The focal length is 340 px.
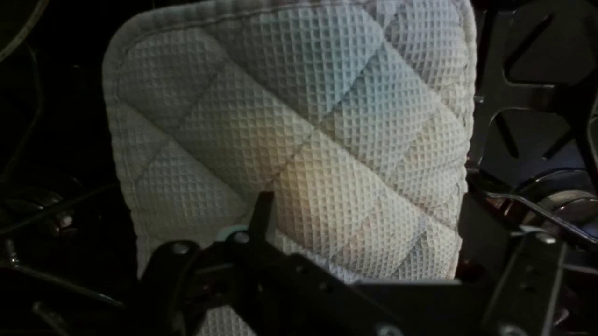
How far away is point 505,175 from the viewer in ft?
1.136

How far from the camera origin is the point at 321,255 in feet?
0.567

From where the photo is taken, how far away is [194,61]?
14.7 cm

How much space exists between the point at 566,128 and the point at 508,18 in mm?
178

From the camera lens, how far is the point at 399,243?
0.183 m

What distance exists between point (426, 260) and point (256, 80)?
133 mm

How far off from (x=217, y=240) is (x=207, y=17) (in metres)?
0.092

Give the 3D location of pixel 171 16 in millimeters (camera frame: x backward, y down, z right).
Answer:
(-146, -65, -55)

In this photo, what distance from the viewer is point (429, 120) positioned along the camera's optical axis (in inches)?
6.61

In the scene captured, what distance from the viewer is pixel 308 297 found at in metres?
0.081

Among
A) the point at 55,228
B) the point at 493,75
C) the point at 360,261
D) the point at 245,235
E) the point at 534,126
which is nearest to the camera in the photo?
the point at 245,235

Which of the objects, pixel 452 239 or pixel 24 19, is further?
pixel 452 239

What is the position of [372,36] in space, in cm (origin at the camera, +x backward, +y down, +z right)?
(-14.9, -5.8, 3.1)

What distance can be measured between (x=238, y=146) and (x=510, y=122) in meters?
0.290

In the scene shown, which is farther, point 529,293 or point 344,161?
point 344,161

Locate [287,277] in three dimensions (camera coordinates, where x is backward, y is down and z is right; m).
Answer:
(-0.088, 0.028, -0.004)

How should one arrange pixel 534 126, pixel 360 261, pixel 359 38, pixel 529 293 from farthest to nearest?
pixel 534 126 → pixel 360 261 → pixel 359 38 → pixel 529 293

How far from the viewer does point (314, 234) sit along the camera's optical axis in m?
0.168

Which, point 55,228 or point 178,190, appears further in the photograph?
point 55,228

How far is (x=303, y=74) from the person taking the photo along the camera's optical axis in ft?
0.485

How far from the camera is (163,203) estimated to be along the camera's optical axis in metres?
0.165

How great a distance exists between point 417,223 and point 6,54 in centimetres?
21.8

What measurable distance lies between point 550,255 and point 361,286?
2.36 inches
